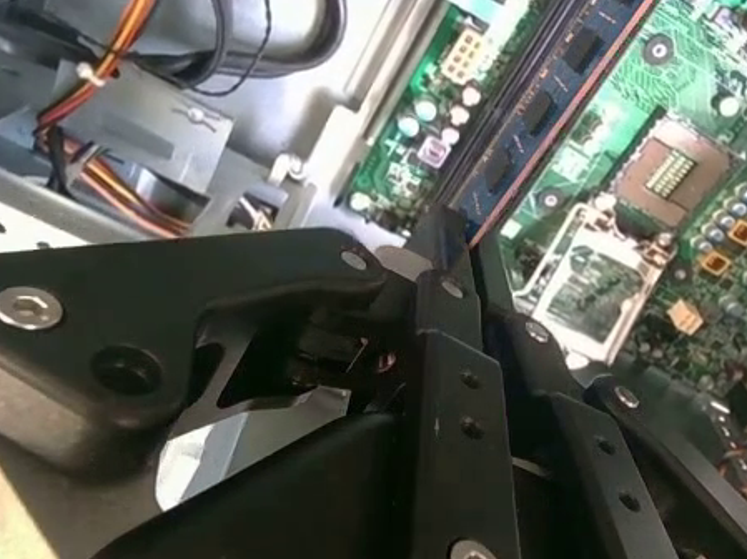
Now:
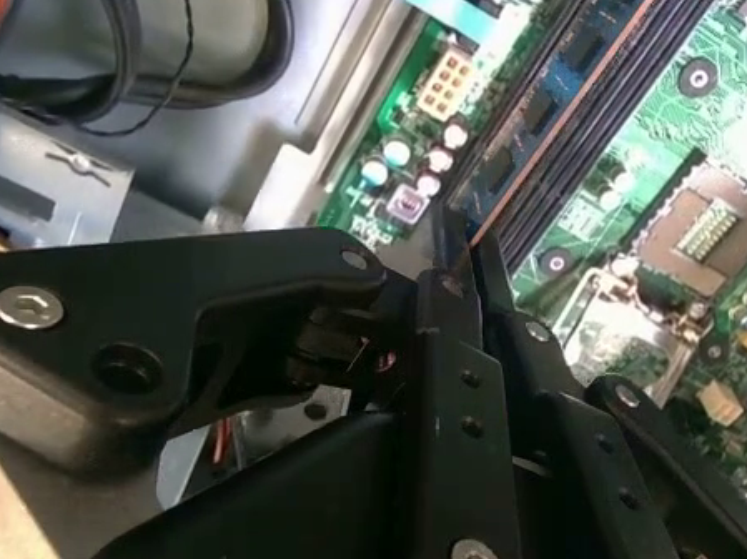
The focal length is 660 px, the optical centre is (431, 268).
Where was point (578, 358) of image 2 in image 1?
[567, 280]
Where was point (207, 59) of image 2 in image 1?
[280, 38]
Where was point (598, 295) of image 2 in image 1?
[583, 225]
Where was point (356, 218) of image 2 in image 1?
[392, 164]
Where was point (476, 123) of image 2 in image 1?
[487, 87]
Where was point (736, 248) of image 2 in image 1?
[693, 187]
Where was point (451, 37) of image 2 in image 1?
[468, 19]
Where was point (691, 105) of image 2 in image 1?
[654, 71]
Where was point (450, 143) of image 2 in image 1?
[467, 102]
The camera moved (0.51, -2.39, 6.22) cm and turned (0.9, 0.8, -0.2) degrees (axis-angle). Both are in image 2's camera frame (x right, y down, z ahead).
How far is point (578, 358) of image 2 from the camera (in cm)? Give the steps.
In image 1: (567, 280)
Lens distortion: small
Without the rotation = (567, 280) rotated by (-0.9, -0.8, 0.2) degrees = (557, 291)
Parallax in y = 291 - 358 = -67 px
Pixels from centre = 291 - 268 = 23 px
Depth = (focal length · move down - pixels from centre · move ahead) / parallax = (660 · (-2.39) - 23 · 6.22) / (-67) = (-1577.4 - 143.06) / (-67) = -1720.46 / (-67) = 25.7 cm
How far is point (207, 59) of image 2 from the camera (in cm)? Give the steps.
In image 1: (280, 38)
Lens distortion: small
Without the rotation = (280, 38) rotated by (-0.9, -0.8, 0.2) degrees = (272, 48)
Parallax in x = 272 - 207 = 65 px
Pixels from centre = 272 - 431 = -159 px
Depth = (focal length · move right - pixels from centre · move ahead) / parallax = (660 · 0.51 - (-159) · 6.22) / 65 = (336.6 - (-988.98)) / 65 = 1325.58 / 65 = 20.4 cm
